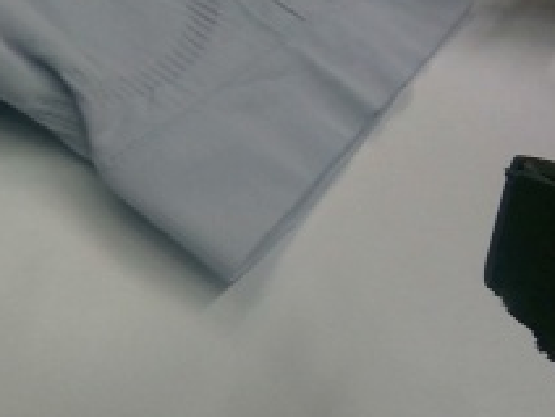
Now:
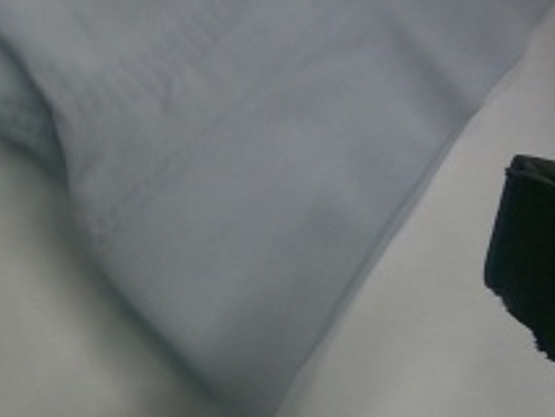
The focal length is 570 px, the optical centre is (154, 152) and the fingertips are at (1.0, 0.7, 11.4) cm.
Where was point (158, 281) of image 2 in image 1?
[152, 191]
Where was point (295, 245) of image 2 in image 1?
[248, 181]
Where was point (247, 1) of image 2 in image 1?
[203, 48]
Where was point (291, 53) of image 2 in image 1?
[236, 76]
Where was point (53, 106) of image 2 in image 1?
[77, 92]
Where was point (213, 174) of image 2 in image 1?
[187, 138]
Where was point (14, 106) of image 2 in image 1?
[51, 100]
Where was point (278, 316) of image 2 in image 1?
[239, 216]
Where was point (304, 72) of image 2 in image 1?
[246, 86]
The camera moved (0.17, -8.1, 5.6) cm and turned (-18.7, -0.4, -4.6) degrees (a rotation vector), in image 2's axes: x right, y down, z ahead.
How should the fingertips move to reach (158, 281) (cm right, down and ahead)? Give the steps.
In image 1: (152, 191)
Lens distortion: small
Corrected for the turn = (152, 191) rotated by (18.7, 0.4, 4.6) degrees = (160, 2)
Shift in y = 2 - 281 = -279 px
Pixels from centre = 2 - 152 = -150 px
Depth = (focal length * move down - pixels from centre * move ahead) / shift = (570 * (-8.1) - (-150) * 5.6) / (-279) = (-4617 - (-840)) / (-279) = -3777 / (-279) = 13.5 cm
Right of the camera = (x - centre x) * depth / focal length = (158 - 154) * 13.5 / 570 = 0.1 cm
Down from the camera = (y - centre y) * depth / focal length = (281 - 152) * 13.5 / 570 = 3.1 cm
From the fingertips = (right, down, depth) - fingertips = (0.1, 3.1, 13.5) - (1.0, 0.7, 11.4) = (-0.9, 2.4, 2.1) cm
Between the fingers? no
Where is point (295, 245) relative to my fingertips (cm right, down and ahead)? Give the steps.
In image 1: (248, 181)
Lens distortion: small
Corrected for the turn = (248, 181) rotated by (18.7, 0.4, 4.6) degrees = (261, -1)
Shift in y = -1 - 245 = -246 px
Pixels from centre = -1 - 152 = -153 px
Depth = (focal length * move down - pixels from centre * move ahead) / shift = (570 * (-8.1) - (-153) * 5.6) / (-246) = (-4617 - (-856.8)) / (-246) = -3760.2 / (-246) = 15.3 cm
Right of the camera = (x - centre x) * depth / focal length = (295 - 154) * 15.3 / 570 = 3.8 cm
Down from the camera = (y - centre y) * depth / focal length = (245 - 152) * 15.3 / 570 = 2.5 cm
From the fingertips = (right, down, depth) - fingertips = (3.8, 2.5, 15.3) - (1.0, 0.7, 11.4) = (2.8, 1.8, 3.9) cm
Between the fingers? no
